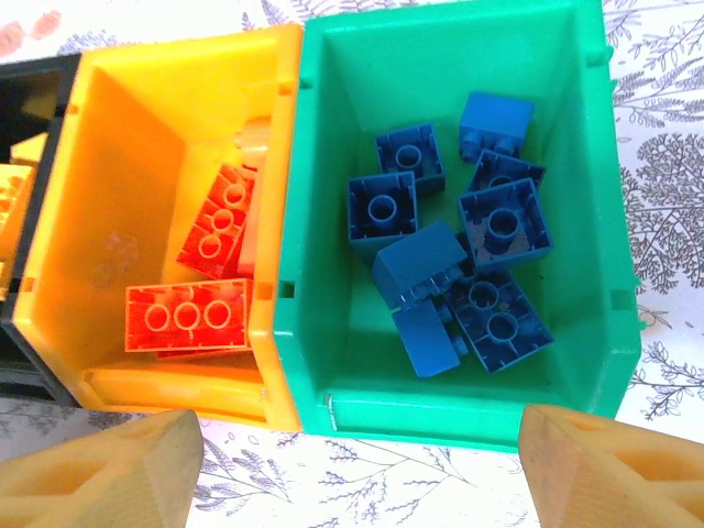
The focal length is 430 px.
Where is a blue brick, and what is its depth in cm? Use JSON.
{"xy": [416, 268], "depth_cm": 16.6}
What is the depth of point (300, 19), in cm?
29.3
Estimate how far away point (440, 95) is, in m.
0.21
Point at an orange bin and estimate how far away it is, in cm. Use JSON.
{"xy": [157, 112], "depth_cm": 24.4}
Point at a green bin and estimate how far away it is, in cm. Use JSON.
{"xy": [380, 70], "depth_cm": 20.1}
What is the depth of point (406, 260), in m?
0.17
